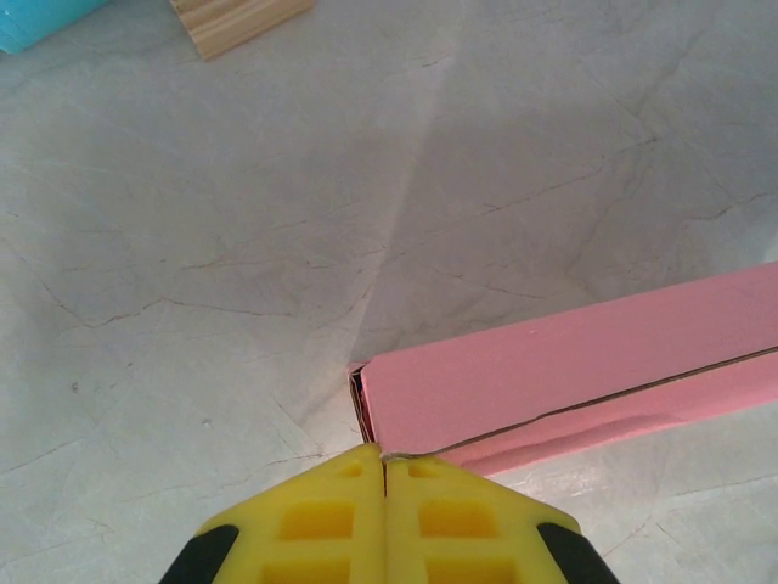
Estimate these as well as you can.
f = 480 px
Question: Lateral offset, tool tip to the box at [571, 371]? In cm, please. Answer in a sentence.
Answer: I need to move sideways to line up with the box at [571, 371], and the move is 4 centimeters to the right.

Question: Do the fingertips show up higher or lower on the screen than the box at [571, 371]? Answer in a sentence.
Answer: In the image, the fingertips appear lower than the box at [571, 371].

